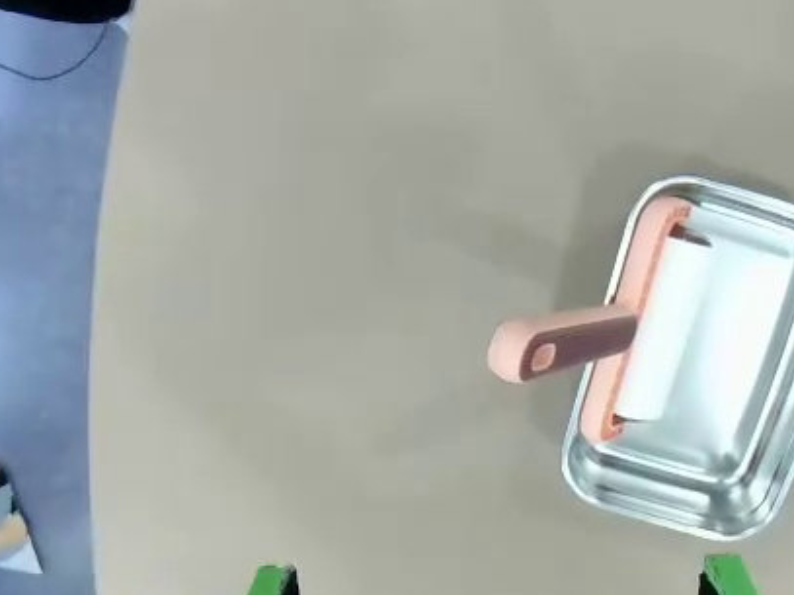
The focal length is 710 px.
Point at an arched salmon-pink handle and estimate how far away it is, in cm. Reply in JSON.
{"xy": [527, 350], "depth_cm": 26.0}
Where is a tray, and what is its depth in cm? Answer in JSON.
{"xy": [707, 473], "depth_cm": 42.4}
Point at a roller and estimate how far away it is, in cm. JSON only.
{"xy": [633, 336], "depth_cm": 34.1}
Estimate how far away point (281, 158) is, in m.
0.41
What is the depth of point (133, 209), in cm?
44.0
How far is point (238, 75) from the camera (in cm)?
40.2
